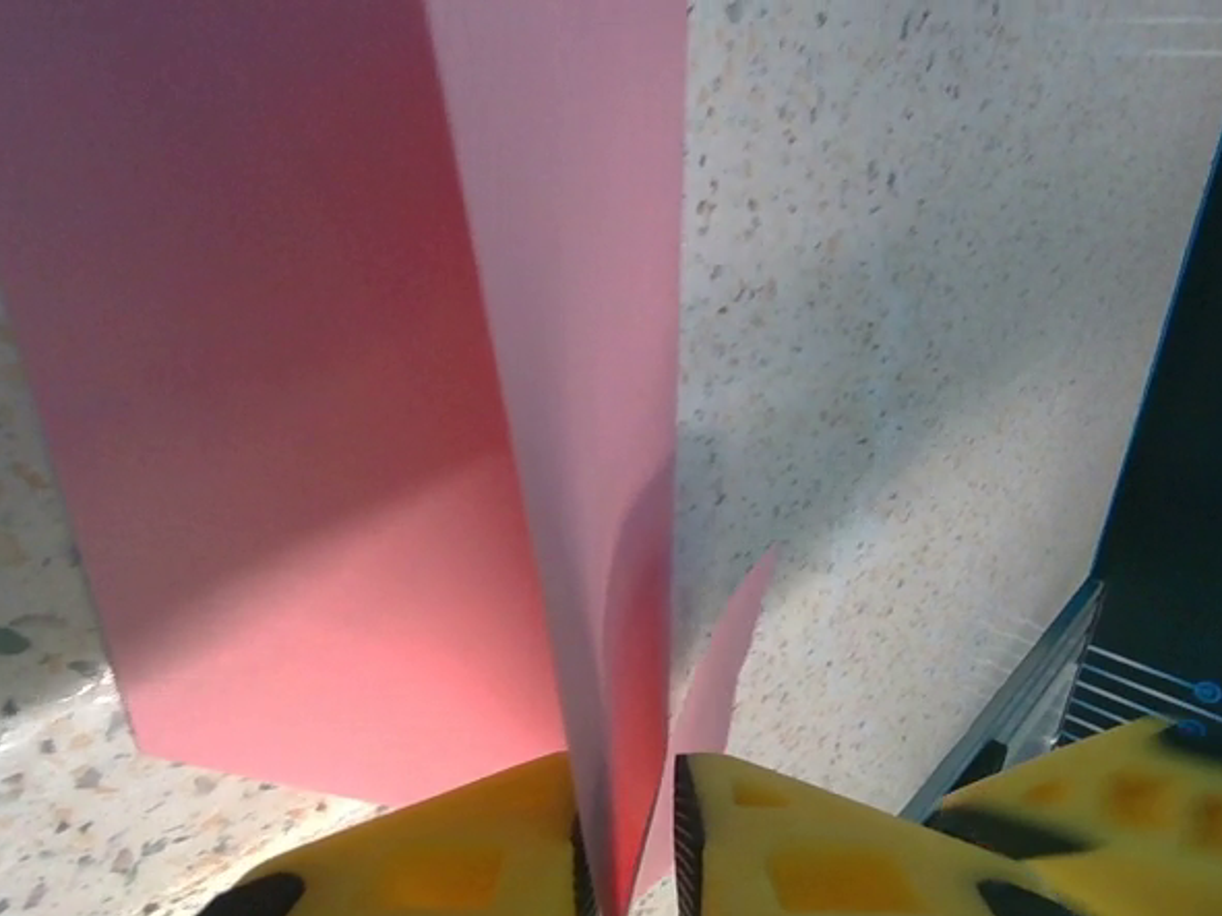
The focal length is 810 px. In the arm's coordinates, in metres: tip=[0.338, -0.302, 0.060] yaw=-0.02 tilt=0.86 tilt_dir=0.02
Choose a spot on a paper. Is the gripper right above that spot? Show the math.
Paper: at (569, 414)
Spot straight below the gripper: (411, 638)
Gap right in the image: about 0.033 m
Gap up in the image: about 0.027 m
Image right, in the arm's axes = (cos(yaw), sin(yaw)) = (cos(-0.02), sin(-0.02)) = (1.000, -0.020)
Image up, in the arm's axes = (-sin(yaw), cos(yaw)) = (0.020, 1.000)
Move = gap right * image right + gap up * image up = 0.033 * (1.000, -0.020) + 0.027 * (0.020, 1.000) = (0.034, 0.026) m
Target = tip + move = (0.338, -0.302) + (0.034, 0.026) = (0.372, -0.276) m
Distance to move = sqrt(0.034^2 + 0.026^2) = 0.043 m
Lined up (within 0.02 m)? 0.043 >= 0.02, so no
